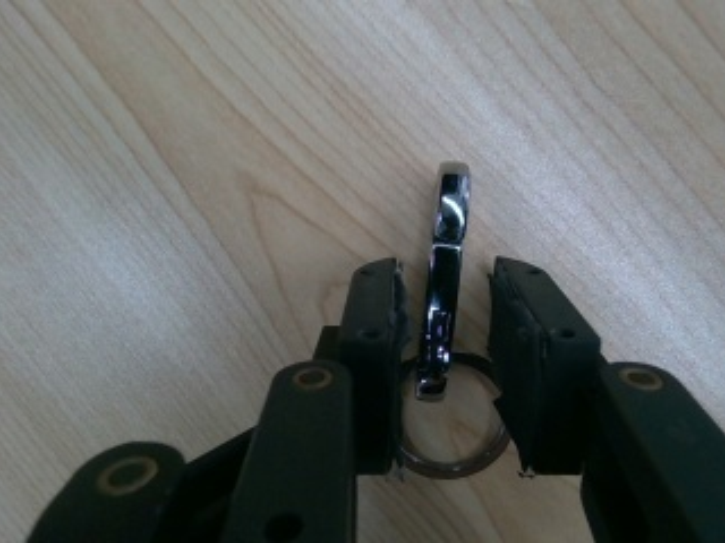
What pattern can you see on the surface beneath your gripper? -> The surface has a light wood-grain pattern with streaks running diagonally.
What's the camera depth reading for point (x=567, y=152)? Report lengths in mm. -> 108
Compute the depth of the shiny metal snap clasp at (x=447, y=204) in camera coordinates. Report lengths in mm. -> 91
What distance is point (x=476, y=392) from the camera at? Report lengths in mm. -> 110
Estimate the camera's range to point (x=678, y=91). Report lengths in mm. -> 105
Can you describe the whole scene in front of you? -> I'm looking down at a pale wooden surface, with the two dark jaws of my gripper reaching in from the bottom of the view. Between the open jaws is a shiny, narrow metal piece with a round metal ring at its lower end. The rest of the surface in view is empty.
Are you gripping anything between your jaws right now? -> No, my jaws are open on either side of the shiny metal piece, with visible gaps between it and them.
